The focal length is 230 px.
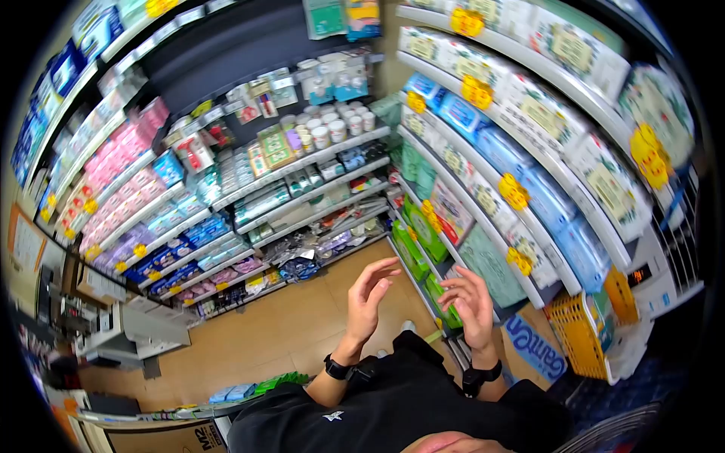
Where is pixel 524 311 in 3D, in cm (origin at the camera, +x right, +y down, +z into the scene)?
(65.4, 33.8, 70.4)

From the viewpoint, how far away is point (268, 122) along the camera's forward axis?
101.7cm

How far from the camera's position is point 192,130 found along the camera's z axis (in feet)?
2.009

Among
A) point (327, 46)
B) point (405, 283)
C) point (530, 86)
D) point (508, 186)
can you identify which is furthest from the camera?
point (405, 283)

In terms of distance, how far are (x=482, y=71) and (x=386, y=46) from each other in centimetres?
69.4

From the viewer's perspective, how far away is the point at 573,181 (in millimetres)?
313

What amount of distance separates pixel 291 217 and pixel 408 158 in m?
0.685

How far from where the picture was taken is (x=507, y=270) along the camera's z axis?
704mm

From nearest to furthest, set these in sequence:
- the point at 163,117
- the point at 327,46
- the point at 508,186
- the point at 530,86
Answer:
the point at 530,86 < the point at 508,186 < the point at 163,117 < the point at 327,46

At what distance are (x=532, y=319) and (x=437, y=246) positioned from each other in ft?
2.060

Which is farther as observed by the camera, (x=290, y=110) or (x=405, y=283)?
(x=405, y=283)

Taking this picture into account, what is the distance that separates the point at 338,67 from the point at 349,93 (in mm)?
137

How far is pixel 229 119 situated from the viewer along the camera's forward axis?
0.821m

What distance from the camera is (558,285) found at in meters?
0.522

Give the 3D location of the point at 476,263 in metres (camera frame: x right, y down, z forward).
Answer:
(0.486, 0.154, 0.863)

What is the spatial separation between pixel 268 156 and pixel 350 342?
861mm

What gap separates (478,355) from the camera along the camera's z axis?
0.328m

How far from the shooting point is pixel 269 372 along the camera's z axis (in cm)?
149.3

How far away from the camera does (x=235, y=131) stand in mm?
906

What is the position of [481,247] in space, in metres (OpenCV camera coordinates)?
(0.461, 0.080, 0.783)

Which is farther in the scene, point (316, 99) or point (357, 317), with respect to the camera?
point (316, 99)

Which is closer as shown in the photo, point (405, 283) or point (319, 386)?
point (319, 386)

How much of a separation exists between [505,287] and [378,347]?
42.94 inches
